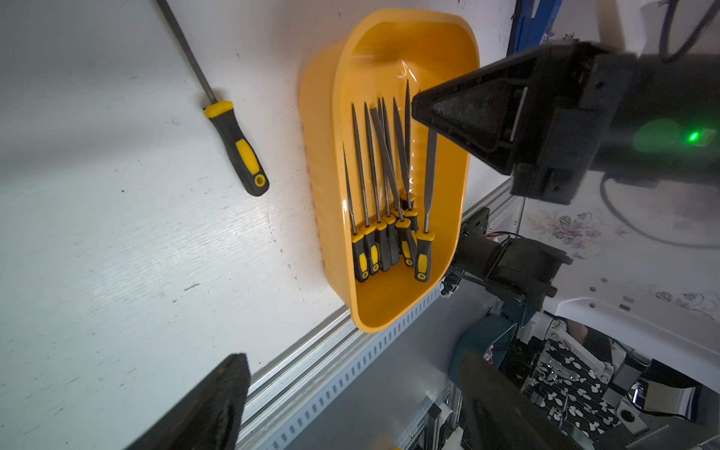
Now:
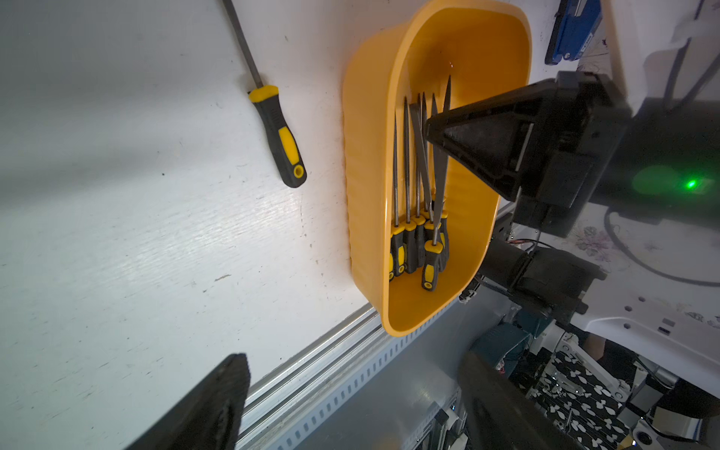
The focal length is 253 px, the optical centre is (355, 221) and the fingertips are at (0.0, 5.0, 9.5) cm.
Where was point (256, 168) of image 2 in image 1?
[218, 180]
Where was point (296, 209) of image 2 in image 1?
[263, 216]
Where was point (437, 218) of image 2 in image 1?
[406, 216]
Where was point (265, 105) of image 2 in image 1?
[220, 120]
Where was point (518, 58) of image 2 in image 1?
[468, 62]
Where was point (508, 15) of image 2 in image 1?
[451, 24]
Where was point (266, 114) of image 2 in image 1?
[222, 128]
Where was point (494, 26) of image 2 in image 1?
[439, 35]
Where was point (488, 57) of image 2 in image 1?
[441, 62]
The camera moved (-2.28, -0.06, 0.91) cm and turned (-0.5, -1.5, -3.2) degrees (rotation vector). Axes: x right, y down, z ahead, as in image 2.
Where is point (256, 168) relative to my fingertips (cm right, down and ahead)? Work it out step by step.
In image 1: (218, 180)
Lens distortion: small
With the camera's turn undone = (218, 180) rotated by (0.5, 1.5, 3.2) degrees = (229, 171)
Disparity in x = 229 - 256 = -27 px
Pixels from centre = 229 - 355 = -126 px
Depth = (focal length × move right - pixels from centre × move ahead) / disparity = (253 × (-2.28) - (-126) × 0.91) / (-27) = (-576.84 - (-114.66)) / (-27) = -462.18 / (-27) = 17.1 cm
Right of the camera ≈ -6.7 cm
Down from the camera ≈ -3.3 cm
From the fingertips = (right, down, depth) - fingertips = (-6.7, -3.3, 17.1) - (0.0, 5.0, 9.5) = (-6.7, -8.3, 7.6) cm
Is that point where the fingertips would close? no
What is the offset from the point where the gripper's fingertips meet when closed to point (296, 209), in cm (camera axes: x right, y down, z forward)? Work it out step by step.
In image 1: (263, 216)
Lens distortion: small
With the camera's turn undone = (263, 216) rotated by (0.5, 1.5, 3.2) degrees = (271, 209)
Disparity in x = 271 - 296 = -25 px
Pixels from centre = 271 - 355 = -84 px
Depth = (focal length × move right - pixels from centre × move ahead) / disparity = (253 × (-2.28) - (-84) × 0.91) / (-25) = (-576.84 - (-76.44)) / (-25) = -500.4 / (-25) = 20.0 cm
Right of the camera = (x - centre x) × depth / focal length = (296 - 355) × 20.0 / 253 = -4.7 cm
Down from the camera = (y - centre y) × depth / focal length = (209 - 221) × 20.0 / 253 = -0.9 cm
From the fingertips = (right, down, depth) - fingertips = (-4.7, -0.9, 20.0) - (0.0, 5.0, 9.5) = (-4.7, -5.9, 10.5) cm
Is that point where the fingertips would close? no
